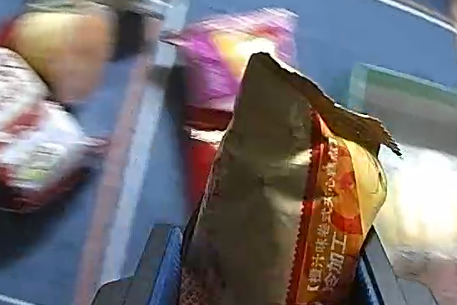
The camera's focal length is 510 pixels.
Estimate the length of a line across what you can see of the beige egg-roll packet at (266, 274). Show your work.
Physical size ≈ 3.5 cm
Endpoints: (184, 253), (349, 296)
Apparent size = √((349 − 184)² + (296 − 253)²) = 171 px
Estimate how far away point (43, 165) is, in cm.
19.6
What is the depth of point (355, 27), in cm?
31.5
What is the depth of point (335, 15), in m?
0.313
